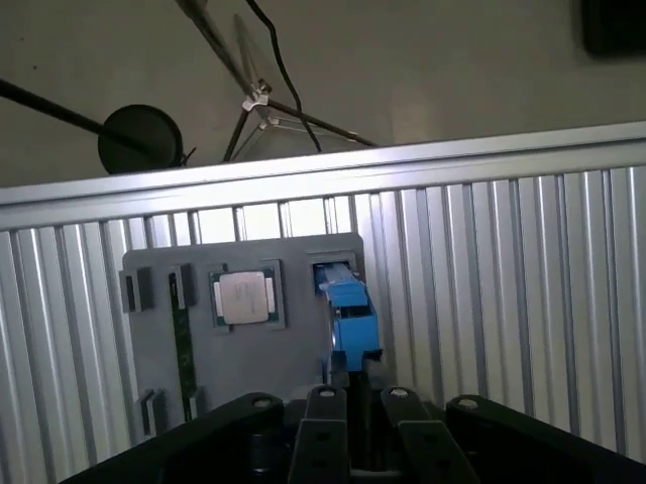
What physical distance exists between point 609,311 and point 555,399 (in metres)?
0.09

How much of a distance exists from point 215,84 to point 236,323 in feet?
3.39

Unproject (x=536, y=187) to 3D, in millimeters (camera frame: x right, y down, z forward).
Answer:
(190, -54, 353)

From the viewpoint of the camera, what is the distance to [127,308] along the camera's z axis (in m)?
0.32

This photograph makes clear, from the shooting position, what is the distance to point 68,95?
3.892 ft

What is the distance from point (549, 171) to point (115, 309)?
40.3cm

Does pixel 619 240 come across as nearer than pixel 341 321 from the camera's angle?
No

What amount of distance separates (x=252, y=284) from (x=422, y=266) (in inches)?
5.83

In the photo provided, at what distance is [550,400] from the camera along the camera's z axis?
352mm

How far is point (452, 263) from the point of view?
0.35 m

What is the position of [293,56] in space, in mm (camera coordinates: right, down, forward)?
(-86, -561, 1170)

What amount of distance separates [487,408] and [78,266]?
0.36 meters

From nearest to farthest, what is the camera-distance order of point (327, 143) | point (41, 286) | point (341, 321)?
point (341, 321)
point (41, 286)
point (327, 143)

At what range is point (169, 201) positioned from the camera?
1.144 ft

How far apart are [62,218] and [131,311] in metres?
0.11

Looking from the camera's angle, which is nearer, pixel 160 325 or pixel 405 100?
pixel 160 325

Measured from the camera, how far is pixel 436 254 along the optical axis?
0.35m

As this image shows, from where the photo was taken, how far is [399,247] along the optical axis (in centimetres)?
35.3

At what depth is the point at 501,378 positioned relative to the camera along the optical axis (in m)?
0.35

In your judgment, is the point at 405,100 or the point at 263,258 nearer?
the point at 263,258

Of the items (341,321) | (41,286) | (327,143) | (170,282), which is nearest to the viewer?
(341,321)

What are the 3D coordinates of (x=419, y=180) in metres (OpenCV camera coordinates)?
(0.085, -0.059, 0.351)

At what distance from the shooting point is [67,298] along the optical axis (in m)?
0.35
